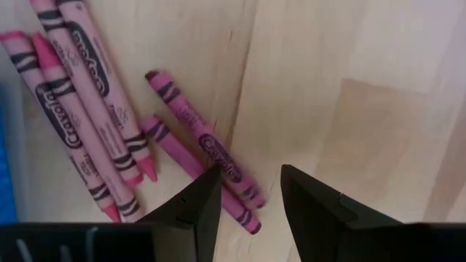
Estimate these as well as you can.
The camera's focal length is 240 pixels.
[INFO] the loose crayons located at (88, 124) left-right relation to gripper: left
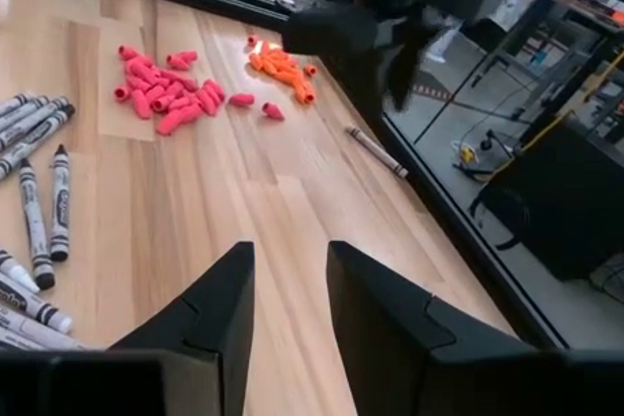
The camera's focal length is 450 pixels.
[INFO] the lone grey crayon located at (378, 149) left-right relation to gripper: right
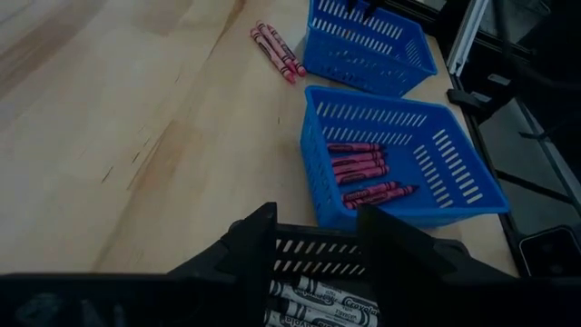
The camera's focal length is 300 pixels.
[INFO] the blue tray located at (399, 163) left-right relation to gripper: right
